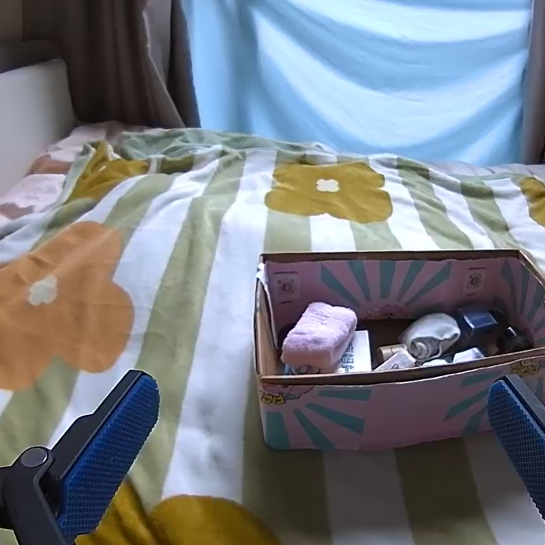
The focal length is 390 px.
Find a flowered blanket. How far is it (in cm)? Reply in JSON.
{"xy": [172, 256], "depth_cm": 51.3}
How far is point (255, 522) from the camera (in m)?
0.270
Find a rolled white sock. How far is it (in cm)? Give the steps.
Position in the image: (430, 333)
Edges: (418, 319), (444, 352)
Span in the image = sqrt((444 - 418)^2 + (352 - 319)^2) = 42 px
Physical span ≈ 4.6 cm
Depth = focal length * physical span / span in the image = 390 * 4.6 / 42 = 42.7 cm
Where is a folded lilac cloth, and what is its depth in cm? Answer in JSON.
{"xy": [318, 333], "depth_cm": 36.0}
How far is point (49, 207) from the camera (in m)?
0.559
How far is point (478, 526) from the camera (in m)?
0.271
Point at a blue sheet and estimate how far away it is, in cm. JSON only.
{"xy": [356, 60], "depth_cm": 107.1}
